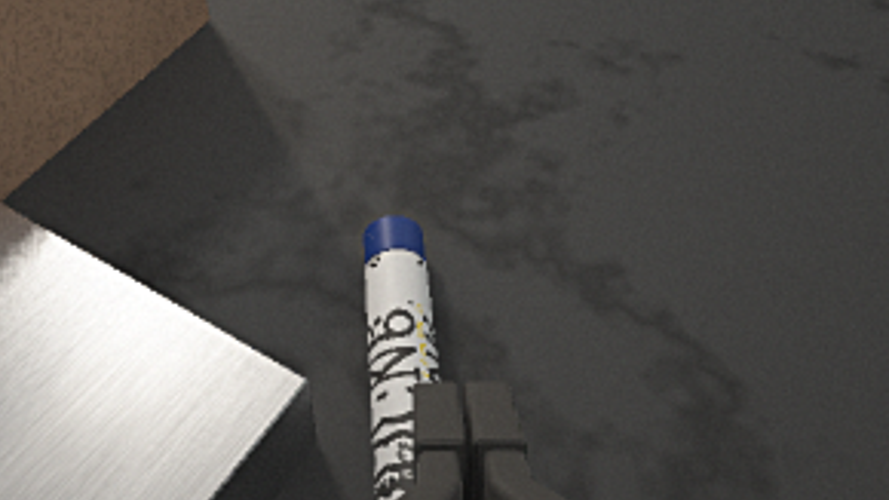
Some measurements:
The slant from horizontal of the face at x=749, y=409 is 0 degrees.
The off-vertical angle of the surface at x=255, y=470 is 1 degree.
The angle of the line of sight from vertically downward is 41 degrees.
